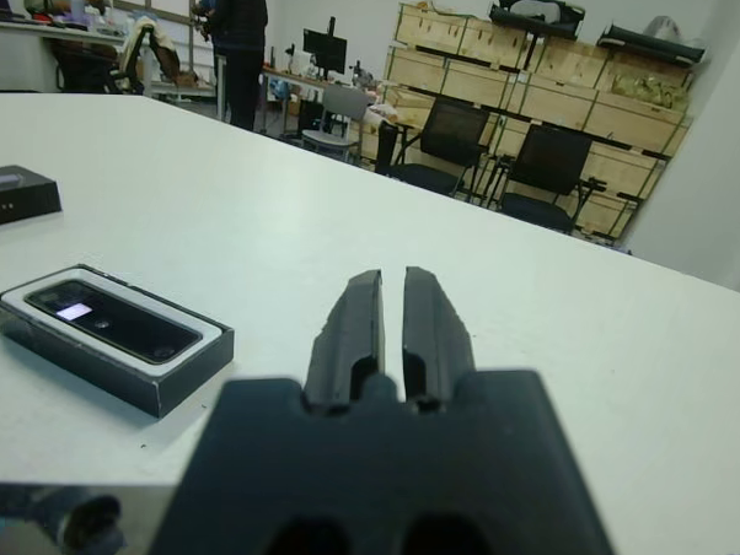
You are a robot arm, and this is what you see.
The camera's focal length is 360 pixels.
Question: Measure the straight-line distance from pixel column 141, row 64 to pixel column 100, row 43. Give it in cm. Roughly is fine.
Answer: about 33 centimetres

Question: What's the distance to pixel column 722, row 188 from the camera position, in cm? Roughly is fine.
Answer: about 197 centimetres

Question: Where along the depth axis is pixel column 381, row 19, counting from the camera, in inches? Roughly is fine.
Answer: about 153 inches

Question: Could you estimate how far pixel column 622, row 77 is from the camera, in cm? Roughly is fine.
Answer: about 253 centimetres

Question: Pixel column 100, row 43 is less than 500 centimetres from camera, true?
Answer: yes

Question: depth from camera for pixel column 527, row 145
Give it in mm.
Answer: about 2514 millimetres

